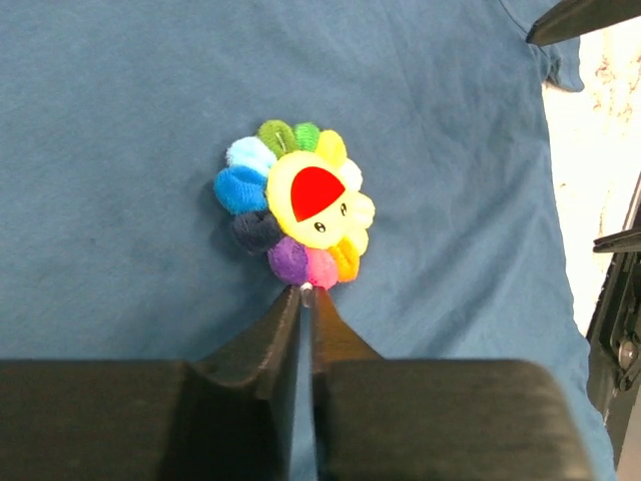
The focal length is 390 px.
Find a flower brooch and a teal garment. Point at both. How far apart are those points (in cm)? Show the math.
Flower brooch: at (287, 185), depth ≈ 14.7 cm
Teal garment: at (127, 97), depth ≈ 13.1 cm
Offset across the image ≈ 5.9 cm
Depth offset = 14.7 − 13.1 = 1.6 cm
Straight-line distance = √(offset across the image² + depth offset²) = √(5.9² + 1.6²) = 6.1 cm
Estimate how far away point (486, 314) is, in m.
0.247
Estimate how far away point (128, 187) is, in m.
0.131
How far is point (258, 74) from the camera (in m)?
0.158
